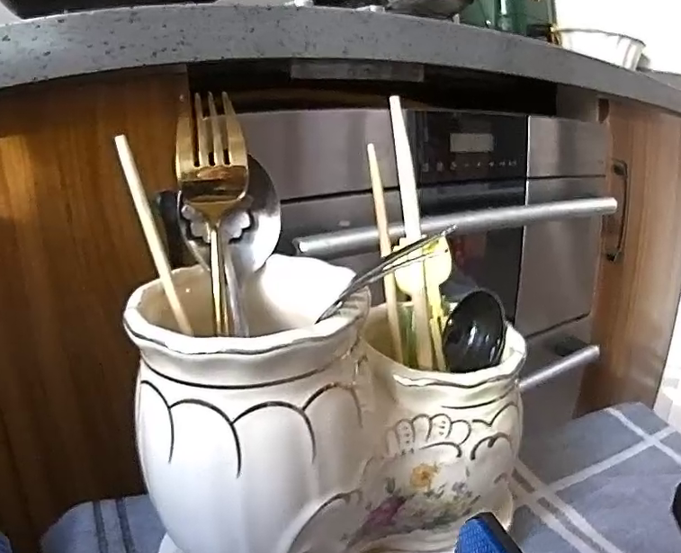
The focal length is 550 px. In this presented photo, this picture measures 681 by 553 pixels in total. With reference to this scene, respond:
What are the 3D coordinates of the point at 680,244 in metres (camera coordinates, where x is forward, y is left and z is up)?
(0.983, -0.701, 0.096)

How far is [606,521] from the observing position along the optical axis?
282mm

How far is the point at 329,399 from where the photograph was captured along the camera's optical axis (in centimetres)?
17.3

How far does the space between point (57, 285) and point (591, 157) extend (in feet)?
2.214

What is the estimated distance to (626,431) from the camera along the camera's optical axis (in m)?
0.370

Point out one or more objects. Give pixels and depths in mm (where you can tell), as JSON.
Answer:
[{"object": "chopstick", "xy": [151, 226]}, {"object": "black spoon", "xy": [473, 329], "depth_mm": 255}, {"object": "gold fork", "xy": [206, 182], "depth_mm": 207}, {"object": "white ceramic two-pot utensil holder", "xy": [308, 442], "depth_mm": 168}, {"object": "silver spoon", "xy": [255, 218], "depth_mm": 220}]

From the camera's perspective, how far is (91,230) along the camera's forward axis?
36.7 cm

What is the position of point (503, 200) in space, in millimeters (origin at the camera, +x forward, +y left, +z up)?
(616, -188, 90)

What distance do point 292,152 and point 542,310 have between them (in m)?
0.434

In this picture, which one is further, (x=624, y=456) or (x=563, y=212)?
(x=563, y=212)

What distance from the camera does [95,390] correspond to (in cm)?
39.6

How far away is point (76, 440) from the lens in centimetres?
39.4

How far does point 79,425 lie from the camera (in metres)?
0.393

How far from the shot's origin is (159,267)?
200 millimetres

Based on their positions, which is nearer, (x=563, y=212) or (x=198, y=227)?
(x=198, y=227)

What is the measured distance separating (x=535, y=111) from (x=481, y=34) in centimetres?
30.2

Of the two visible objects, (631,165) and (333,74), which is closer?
(333,74)
